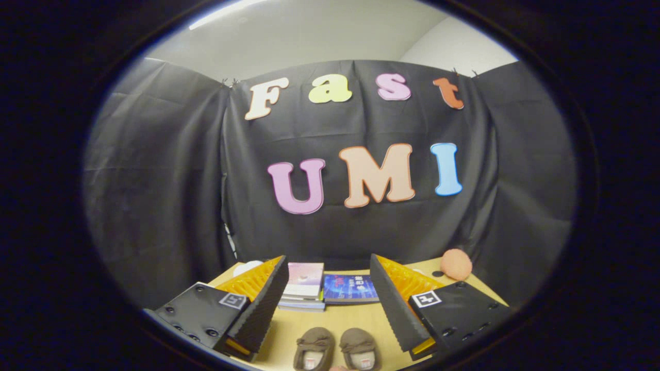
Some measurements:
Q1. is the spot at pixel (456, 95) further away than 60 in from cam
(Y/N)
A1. N

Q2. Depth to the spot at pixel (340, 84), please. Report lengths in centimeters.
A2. 76.9 cm

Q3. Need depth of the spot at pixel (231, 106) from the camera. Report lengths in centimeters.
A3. 81.8 cm

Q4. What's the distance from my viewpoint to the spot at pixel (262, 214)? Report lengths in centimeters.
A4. 87.4 cm

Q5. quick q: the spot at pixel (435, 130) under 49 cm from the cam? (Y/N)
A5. N

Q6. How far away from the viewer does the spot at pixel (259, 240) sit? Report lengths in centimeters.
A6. 88.7 cm

